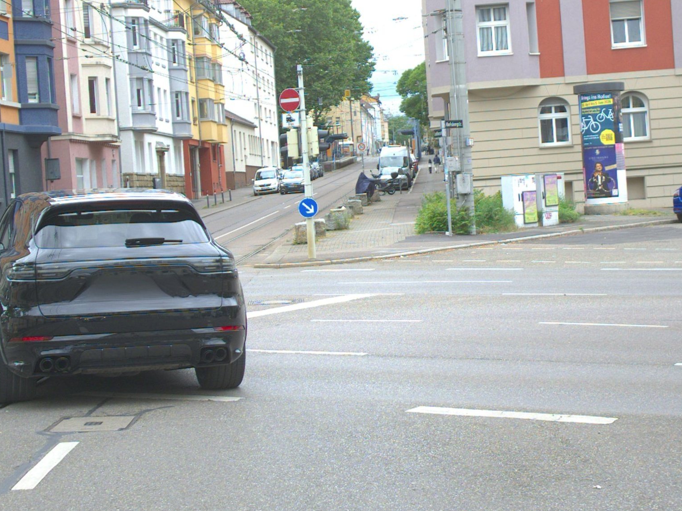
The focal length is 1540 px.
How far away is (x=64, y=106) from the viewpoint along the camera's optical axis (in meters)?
59.7

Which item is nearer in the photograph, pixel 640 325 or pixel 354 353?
pixel 354 353

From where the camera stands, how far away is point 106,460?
932cm

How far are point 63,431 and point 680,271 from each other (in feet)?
57.1

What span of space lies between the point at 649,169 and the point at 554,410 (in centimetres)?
4371

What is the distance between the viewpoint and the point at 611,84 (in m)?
49.3

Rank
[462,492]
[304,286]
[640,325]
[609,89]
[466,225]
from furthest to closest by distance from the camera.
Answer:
[609,89] → [466,225] → [304,286] → [640,325] → [462,492]

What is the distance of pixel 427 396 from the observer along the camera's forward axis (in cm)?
1198

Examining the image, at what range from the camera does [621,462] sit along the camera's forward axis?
360 inches

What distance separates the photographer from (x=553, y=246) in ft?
111

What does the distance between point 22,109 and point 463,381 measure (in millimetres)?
46786

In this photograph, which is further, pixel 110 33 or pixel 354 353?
pixel 110 33

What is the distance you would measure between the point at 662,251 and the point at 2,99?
29.7m

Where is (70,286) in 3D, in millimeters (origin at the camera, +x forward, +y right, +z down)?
(10934, -1930, 223)

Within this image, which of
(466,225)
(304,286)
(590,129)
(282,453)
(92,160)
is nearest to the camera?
(282,453)

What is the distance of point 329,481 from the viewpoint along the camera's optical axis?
8593 millimetres

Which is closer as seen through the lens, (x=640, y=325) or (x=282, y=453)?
(x=282, y=453)

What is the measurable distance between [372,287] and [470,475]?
49.2 feet

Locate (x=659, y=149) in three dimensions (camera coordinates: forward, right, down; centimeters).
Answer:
(5347, 1108, -366)

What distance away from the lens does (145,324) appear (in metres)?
11.0

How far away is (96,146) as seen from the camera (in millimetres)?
68461

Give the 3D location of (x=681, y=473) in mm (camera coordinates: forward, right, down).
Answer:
(8737, 1929, 1229)

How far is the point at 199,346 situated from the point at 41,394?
1.32 meters
